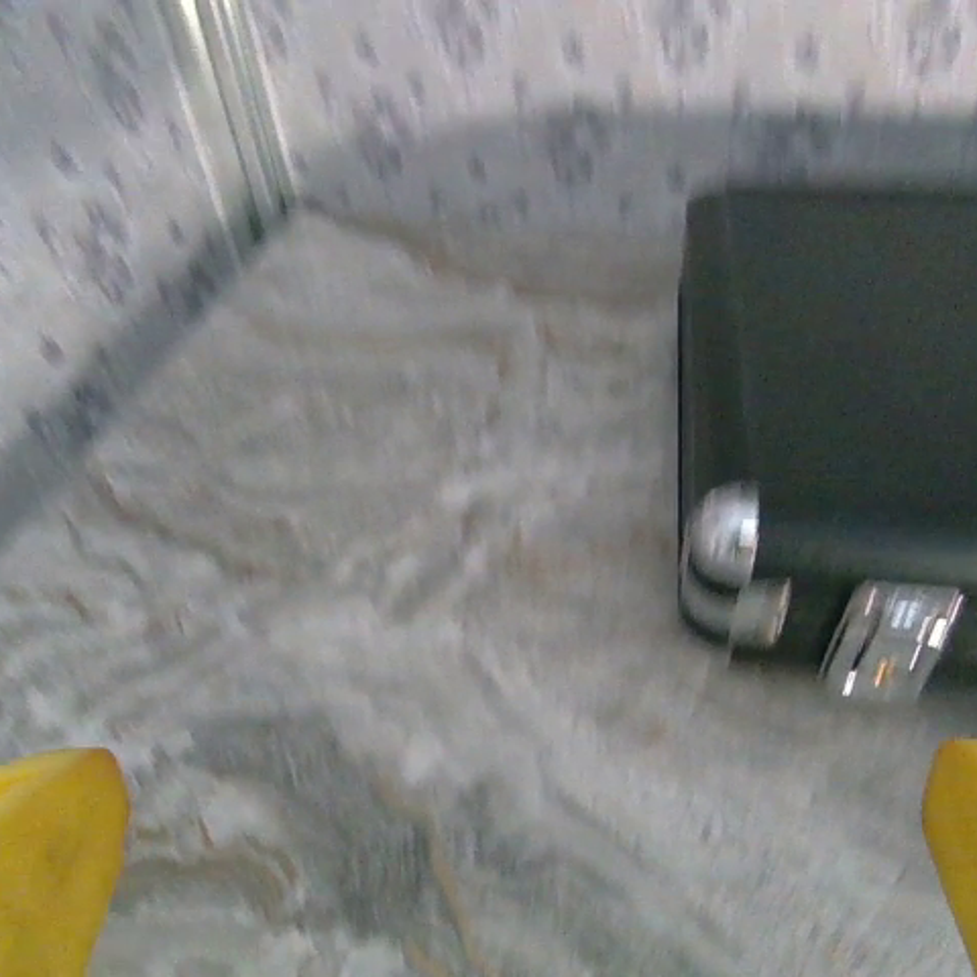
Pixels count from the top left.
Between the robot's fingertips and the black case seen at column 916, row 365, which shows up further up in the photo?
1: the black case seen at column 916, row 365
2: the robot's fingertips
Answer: 1
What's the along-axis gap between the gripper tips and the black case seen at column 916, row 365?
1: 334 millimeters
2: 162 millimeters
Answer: 2
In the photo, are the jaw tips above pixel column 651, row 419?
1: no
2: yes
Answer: 1
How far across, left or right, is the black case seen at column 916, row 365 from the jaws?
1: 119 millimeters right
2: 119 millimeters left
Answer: 1
